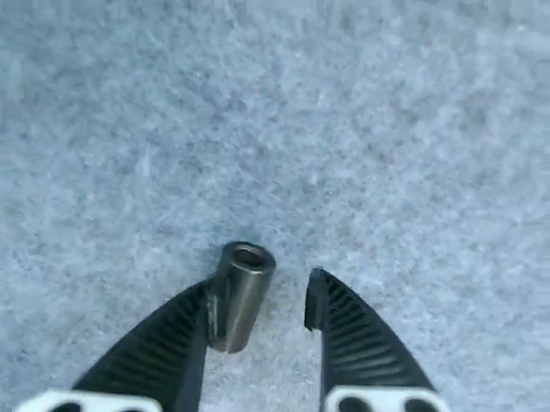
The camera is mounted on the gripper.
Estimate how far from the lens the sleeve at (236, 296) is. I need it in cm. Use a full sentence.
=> The depth of the sleeve at (236, 296) is 11.5 cm.
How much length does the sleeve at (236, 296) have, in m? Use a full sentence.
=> From one end to the other, the sleeve at (236, 296) is roughly 0.034 m.
